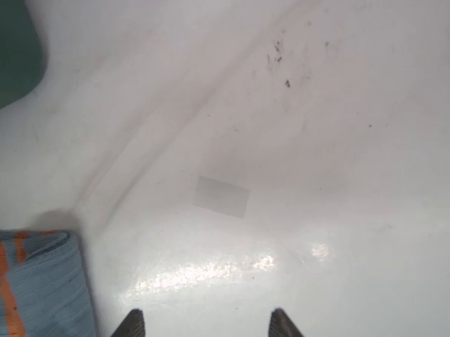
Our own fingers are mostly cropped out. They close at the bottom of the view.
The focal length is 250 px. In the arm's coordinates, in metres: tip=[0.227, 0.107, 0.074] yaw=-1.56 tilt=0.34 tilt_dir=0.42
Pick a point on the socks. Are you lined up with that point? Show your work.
Socks: at (43, 299)
Going straight down, the gripper lands at: (216, 252)
Error right in the picture ~ -0.099 m
Error up in the picture ~ -0.022 m
Picture right, in the arm's axes = (cos(yaw), sin(yaw)) = (cos(-1.56), sin(-1.56)) = (0.011, -1.000)
Picture up, in the arm's axes = (-sin(yaw), cos(yaw)) = (1.000, 0.011)
Move = error right * picture right + error up * picture up = -0.099 * (0.011, -1.000) + (-0.022) * (1.000, 0.011) = (-0.023, 0.099) m
New position = tip + move = (0.227, 0.107) + (-0.023, 0.099) = (0.204, 0.206) m
Length of the move = sqrt((-0.023)**2 + 0.099**2) = 0.102 m
Lined up (within 0.02 m)? 0.102 >= 0.02, so no
